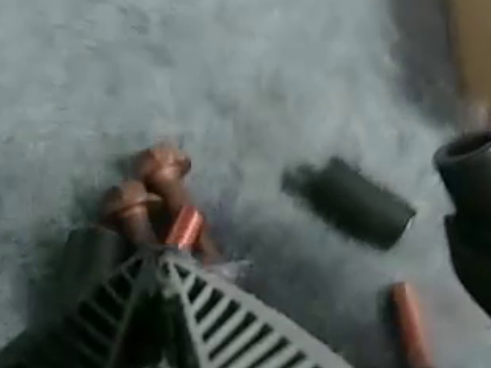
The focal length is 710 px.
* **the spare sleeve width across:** 0.02 m
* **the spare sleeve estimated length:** 0.04 m
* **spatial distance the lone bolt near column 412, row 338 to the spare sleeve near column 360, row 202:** 0.04 m
